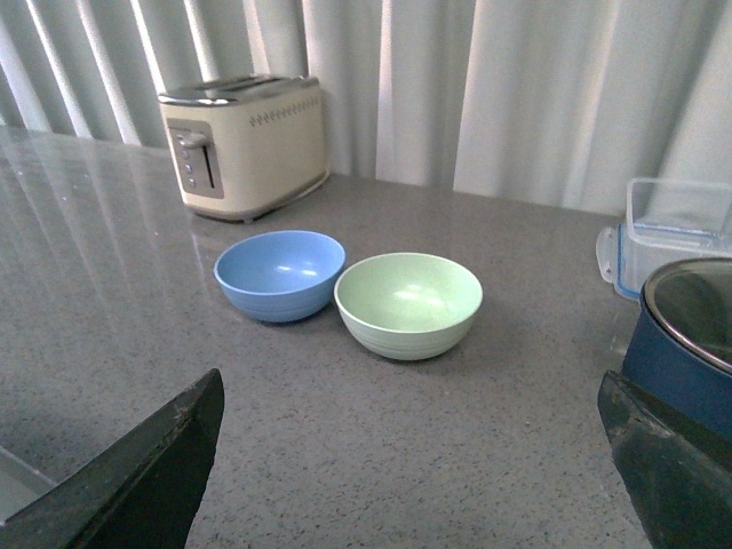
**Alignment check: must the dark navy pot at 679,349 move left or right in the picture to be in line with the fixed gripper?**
left

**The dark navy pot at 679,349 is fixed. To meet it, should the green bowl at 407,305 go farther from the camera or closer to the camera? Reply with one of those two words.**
closer

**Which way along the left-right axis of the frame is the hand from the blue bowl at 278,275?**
right

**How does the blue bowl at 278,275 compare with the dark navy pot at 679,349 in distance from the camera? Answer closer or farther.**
farther

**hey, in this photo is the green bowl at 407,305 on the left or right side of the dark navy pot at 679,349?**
left

